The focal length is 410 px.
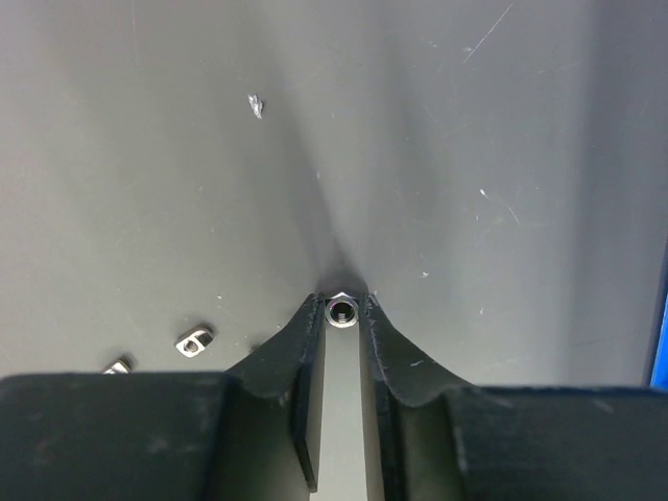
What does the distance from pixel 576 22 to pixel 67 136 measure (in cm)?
15.9

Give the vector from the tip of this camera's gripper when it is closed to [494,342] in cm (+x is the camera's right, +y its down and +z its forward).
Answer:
(5.9, 1.6, 0.7)

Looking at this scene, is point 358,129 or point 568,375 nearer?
point 358,129

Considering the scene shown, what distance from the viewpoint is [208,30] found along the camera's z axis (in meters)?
0.12

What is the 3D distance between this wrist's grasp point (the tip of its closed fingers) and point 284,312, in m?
0.02

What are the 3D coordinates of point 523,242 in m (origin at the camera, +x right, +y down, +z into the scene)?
(0.064, -0.003, 0.141)

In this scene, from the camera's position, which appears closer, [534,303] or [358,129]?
[358,129]

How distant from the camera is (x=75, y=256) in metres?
0.15

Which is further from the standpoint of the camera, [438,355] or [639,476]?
[438,355]

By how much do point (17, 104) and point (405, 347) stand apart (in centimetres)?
13.9

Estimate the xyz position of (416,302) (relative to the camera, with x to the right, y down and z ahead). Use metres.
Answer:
(0.029, 0.019, 0.151)

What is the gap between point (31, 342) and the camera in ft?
0.53

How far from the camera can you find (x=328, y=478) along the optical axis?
0.19 meters

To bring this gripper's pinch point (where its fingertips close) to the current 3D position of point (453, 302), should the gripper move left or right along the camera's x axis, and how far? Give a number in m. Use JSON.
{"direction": "right", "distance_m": 0.041}

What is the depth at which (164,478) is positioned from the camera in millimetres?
29

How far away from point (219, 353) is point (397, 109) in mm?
112

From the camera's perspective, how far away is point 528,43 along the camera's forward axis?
11.7 centimetres

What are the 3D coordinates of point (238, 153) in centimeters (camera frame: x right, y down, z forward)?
(-3.3, -3.1, 13.1)

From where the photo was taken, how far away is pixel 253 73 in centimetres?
12.2

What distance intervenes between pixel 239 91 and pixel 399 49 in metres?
0.05

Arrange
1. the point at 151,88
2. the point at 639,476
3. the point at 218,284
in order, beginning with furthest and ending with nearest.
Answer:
the point at 218,284
the point at 151,88
the point at 639,476

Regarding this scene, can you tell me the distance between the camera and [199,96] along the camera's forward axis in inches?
4.92

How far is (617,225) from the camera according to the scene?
0.452 feet

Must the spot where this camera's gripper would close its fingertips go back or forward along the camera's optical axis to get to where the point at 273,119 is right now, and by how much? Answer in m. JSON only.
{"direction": "back", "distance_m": 0.022}

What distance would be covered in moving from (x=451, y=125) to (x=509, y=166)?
2.4cm

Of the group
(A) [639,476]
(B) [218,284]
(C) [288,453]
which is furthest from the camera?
(B) [218,284]

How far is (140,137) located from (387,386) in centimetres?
11.2
